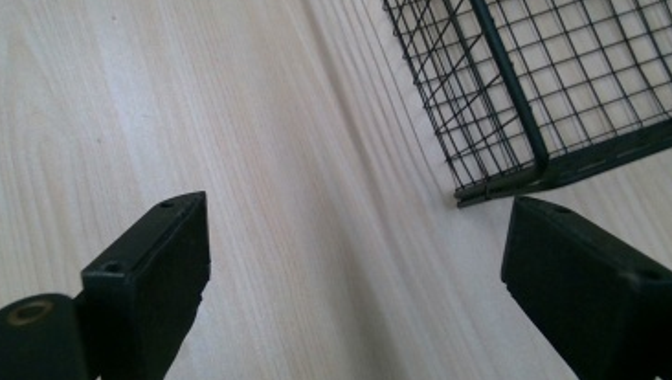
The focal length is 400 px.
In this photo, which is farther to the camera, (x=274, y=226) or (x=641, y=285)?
(x=274, y=226)

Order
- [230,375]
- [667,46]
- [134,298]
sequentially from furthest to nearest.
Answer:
1. [667,46]
2. [230,375]
3. [134,298]

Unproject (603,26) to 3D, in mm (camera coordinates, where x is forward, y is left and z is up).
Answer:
(197, -129, 79)

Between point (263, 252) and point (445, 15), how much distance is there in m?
0.142

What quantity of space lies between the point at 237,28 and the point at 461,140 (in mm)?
119

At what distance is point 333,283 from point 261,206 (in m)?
0.047

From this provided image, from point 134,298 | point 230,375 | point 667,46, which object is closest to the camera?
point 134,298

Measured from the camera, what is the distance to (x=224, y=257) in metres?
0.176

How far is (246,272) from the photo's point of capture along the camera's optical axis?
17.6 cm

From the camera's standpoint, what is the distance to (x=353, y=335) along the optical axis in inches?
6.90

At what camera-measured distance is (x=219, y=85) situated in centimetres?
18.5

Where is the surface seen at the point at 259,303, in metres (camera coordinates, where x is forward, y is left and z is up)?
(0.174, 0.034, -0.050)

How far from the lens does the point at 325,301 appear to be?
176mm

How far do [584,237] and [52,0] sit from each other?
23.7cm

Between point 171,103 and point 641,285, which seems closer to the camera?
point 641,285

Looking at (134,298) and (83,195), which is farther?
(83,195)

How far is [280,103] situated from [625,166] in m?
0.163

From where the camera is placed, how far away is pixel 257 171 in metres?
0.181

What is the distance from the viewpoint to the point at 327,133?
18.5 cm

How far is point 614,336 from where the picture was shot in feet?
0.219

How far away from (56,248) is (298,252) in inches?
4.28

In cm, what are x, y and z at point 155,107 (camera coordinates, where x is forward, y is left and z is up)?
(18.2, 8.5, 3.9)

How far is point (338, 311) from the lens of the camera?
0.176 metres
